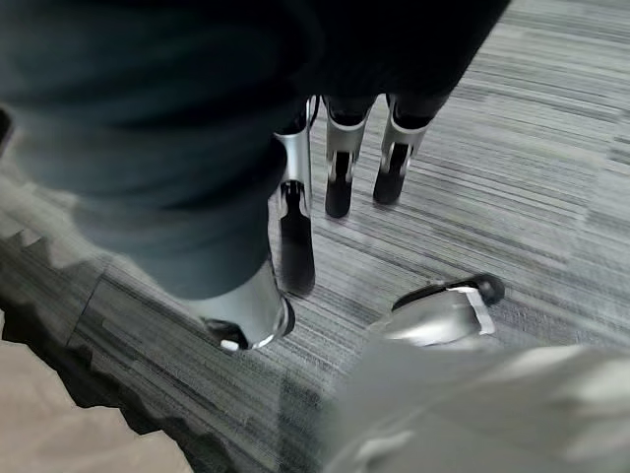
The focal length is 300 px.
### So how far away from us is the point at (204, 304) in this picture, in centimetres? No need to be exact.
11cm

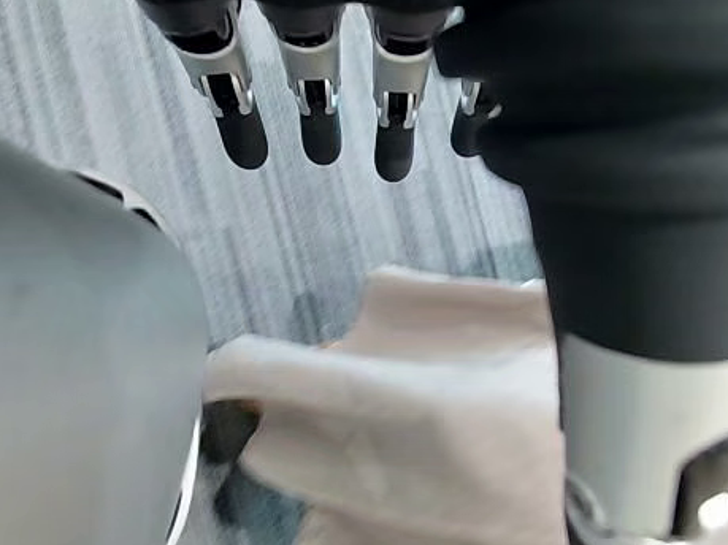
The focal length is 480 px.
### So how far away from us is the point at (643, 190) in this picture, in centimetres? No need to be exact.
5cm

